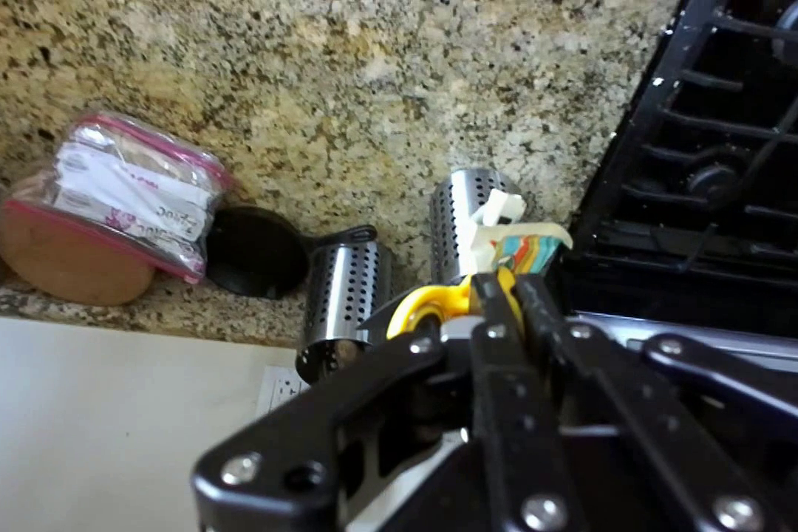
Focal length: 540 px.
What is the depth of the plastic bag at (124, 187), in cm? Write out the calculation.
Actual size ≈ 14.1 cm
Edge pixels: (103, 241), (150, 126)
Size in pixels = √((150 - 103)² + (241 - 126)²) = 124 px
Depth = focal length × actual size / size in pixels = 540 × 14.1 / 124 = 61.4 cm
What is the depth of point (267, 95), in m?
0.607
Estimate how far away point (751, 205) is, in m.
0.691
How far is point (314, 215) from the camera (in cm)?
72.8
